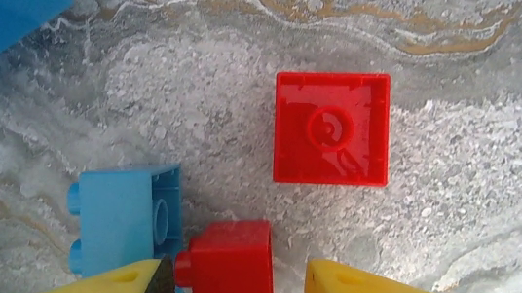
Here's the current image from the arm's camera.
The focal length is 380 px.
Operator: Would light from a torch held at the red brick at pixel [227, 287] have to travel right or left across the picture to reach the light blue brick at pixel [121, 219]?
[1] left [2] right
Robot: 1
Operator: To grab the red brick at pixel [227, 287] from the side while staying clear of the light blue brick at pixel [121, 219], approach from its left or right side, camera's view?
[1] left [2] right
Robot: 2
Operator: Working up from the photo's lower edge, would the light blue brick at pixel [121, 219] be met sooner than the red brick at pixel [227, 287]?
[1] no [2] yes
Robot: 1
